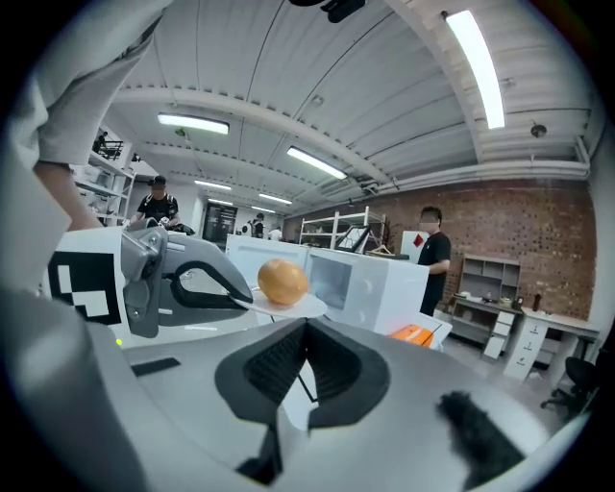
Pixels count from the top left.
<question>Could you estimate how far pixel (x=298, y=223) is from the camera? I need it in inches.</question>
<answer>I'd estimate 188.4 inches.</answer>
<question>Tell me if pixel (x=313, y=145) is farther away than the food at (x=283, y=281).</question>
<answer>yes</answer>
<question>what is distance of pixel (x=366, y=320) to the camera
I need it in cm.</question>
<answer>Pixel (x=366, y=320) sits about 31.7 centimetres away.</answer>
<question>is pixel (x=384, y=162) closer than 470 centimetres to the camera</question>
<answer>yes</answer>
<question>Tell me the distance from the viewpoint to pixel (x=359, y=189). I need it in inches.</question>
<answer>The camera is 122.9 inches from pixel (x=359, y=189).</answer>
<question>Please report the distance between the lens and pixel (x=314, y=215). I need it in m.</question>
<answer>About 4.744 metres.</answer>
